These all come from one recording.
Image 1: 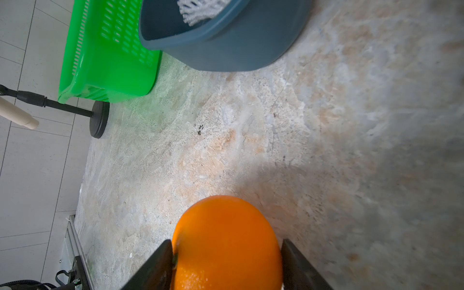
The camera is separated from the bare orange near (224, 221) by 3 inches.
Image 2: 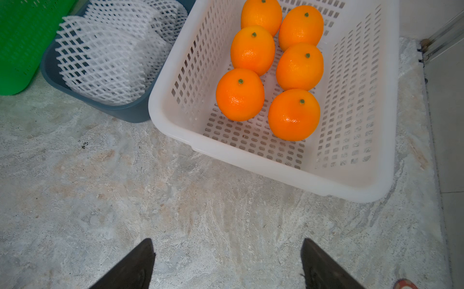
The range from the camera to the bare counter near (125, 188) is 10 inches.
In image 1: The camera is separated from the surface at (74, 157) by 23 inches.
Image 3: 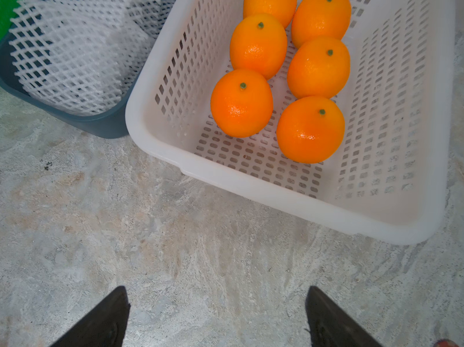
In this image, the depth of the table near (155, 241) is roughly 9 inches.
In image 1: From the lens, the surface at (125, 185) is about 12 inches away.
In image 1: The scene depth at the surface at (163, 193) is 9 inches.
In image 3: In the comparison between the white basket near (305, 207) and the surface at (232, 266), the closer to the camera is the white basket near (305, 207).
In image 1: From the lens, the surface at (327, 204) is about 4 inches away.
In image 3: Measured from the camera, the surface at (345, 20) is 11 inches away.
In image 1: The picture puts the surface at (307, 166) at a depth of 4 inches.
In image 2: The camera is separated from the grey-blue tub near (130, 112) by 9 inches.
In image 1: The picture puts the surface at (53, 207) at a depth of 22 inches.
